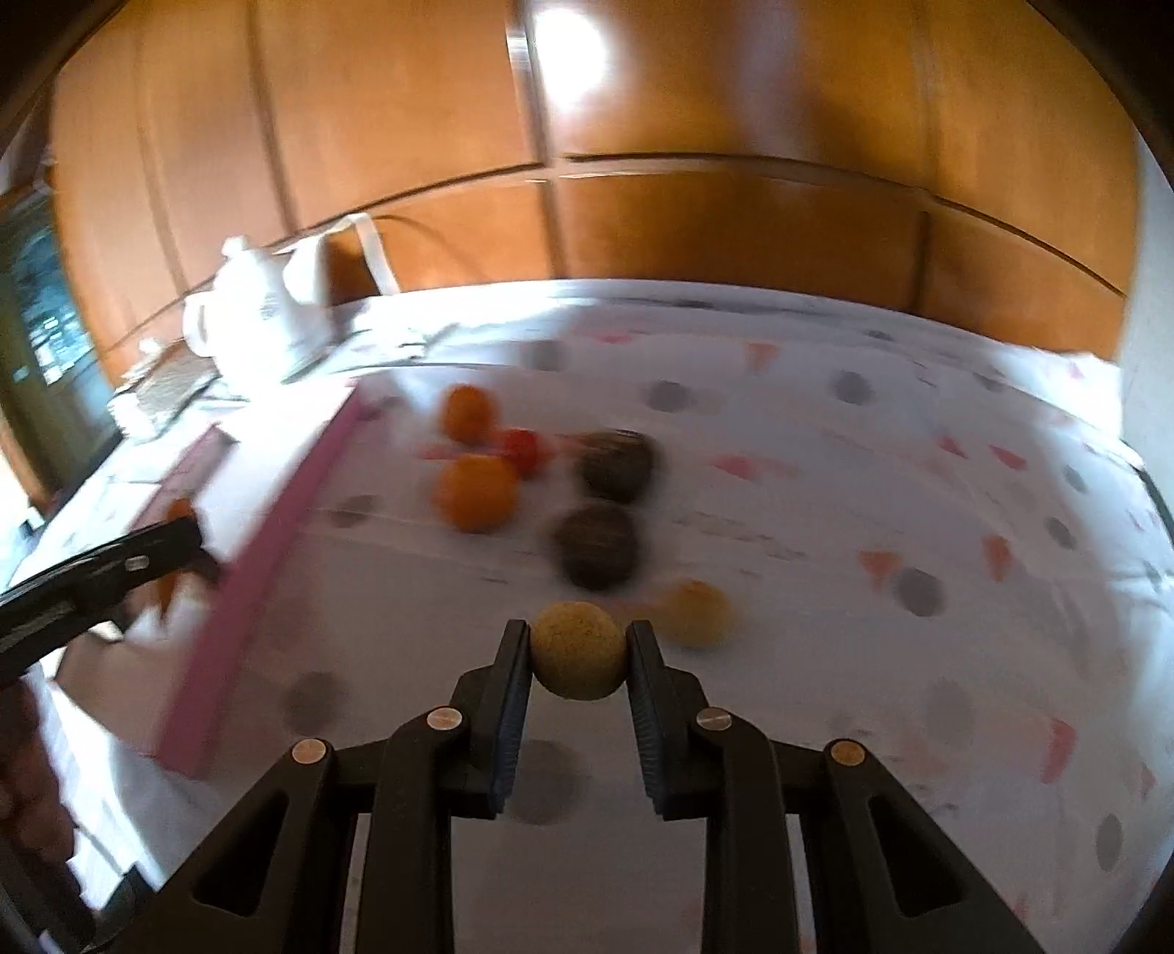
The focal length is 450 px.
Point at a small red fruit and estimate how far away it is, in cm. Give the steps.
Location: (519, 445)
Endpoints: (505, 429), (541, 471)
Size in pixels = sqrt((541 - 505)^2 + (471 - 429)^2) = 55 px
Actual size ≈ 3.1 cm
Distance = focal length * actual size / size in pixels = 450 * 3.1 / 55 = 25.4 cm
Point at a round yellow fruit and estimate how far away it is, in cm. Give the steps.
Location: (577, 643)
Endpoints: (530, 651), (626, 651)
Size in pixels = 626 - 530 = 96 px
Actual size ≈ 2.4 cm
Distance = focal length * actual size / size in pixels = 450 * 2.4 / 96 = 11.2 cm
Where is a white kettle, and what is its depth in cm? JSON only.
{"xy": [250, 326], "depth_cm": 36.6}
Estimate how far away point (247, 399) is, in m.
0.426
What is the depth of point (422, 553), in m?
0.217
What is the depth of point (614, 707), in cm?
15.4
